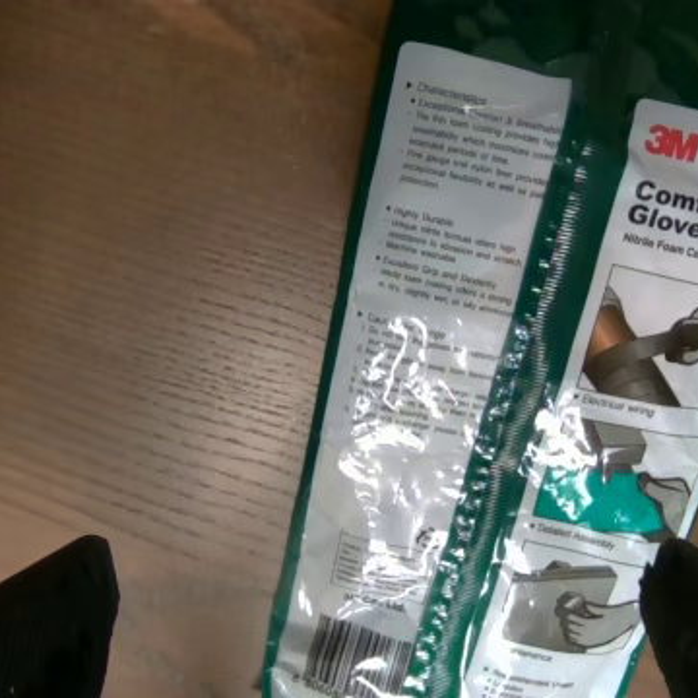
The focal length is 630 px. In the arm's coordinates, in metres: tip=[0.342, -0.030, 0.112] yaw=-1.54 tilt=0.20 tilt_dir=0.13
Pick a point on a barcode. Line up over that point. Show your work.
Barcode: pixel (359, 660)
Where the gripper would land: (379, 370)
Gap right in the image ≈ -0.005 m
Gap up in the image ≈ -0.110 m
Image right, in the arm's axes = (cos(yaw), sin(yaw)) = (cos(-1.54), sin(-1.54)) = (0.031, -1.000)
Image up, in the arm's axes = (-sin(yaw), cos(yaw)) = (1.000, 0.031)
Move = gap right · image right + gap up · image up = -0.005 · (0.031, -1.000) + (-0.110) · (1.000, 0.031) = (-0.110, 0.002) m
Goal = tip + move = (0.342, -0.030) + (-0.110, 0.002) = (0.232, -0.028) m
Distance to move = √((-0.110)² + 0.002²) = 0.110 m
Lined up to begin with (within 0.02 m)? 0.110 ≥ 0.02, so no
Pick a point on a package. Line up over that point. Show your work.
Package: pixel (609, 138)
Where the gripper would land: (379, 370)
Gap right in the image ≈ 0.065 m
Gap up in the image ≈ 0.071 m
Image right, in the arm's axes = (cos(yaw), sin(yaw)) = (cos(-1.54), sin(-1.54)) = (0.031, -1.000)
Image up, in the arm's axes = (-sin(yaw), cos(yaw)) = (1.000, 0.031)
Move = gap right · image right + gap up · image up = 0.065 · (0.031, -1.000) + 0.071 · (1.000, 0.031) = (0.073, -0.063) m
Goal = tip + move = (0.342, -0.030) + (0.073, -0.063) = (0.415, -0.093) m
Distance to move = √(0.073² + (-0.063)²) = 0.096 m
Lined up to begin with (within 0.02 m)? 0.096 ≥ 0.02, so no
